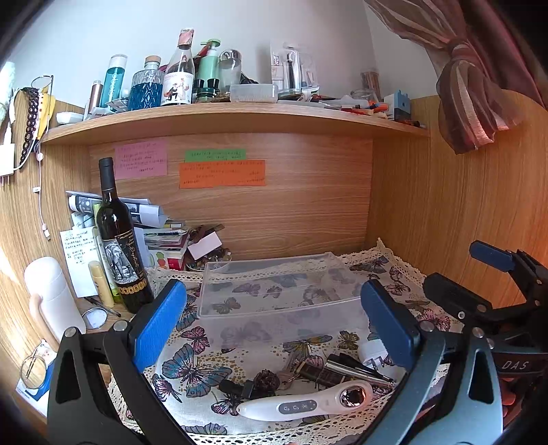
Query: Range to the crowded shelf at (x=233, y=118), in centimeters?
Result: Looks like 29.3 centimeters.
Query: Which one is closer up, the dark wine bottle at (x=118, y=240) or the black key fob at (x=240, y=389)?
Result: The black key fob is the nearer one.
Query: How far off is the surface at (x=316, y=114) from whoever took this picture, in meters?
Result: Somewhere near 0.276 meters.
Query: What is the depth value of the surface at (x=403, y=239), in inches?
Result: That's 17.8 inches.
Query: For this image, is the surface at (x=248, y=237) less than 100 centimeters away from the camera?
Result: yep
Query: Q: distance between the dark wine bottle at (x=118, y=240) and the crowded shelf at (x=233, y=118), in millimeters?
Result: About 271 millimeters apart.
